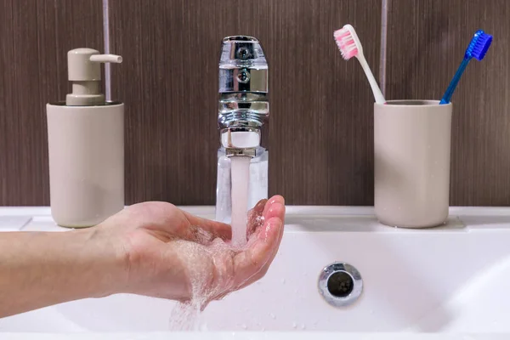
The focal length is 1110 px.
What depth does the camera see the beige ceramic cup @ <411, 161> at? around 101.5 cm
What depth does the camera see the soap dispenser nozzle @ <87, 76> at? around 100.6 cm
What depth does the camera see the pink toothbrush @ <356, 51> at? around 101.9 cm
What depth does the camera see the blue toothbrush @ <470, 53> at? around 101.0 cm
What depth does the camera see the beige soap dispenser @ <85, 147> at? around 100.9 cm
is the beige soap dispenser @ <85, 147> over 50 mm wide yes
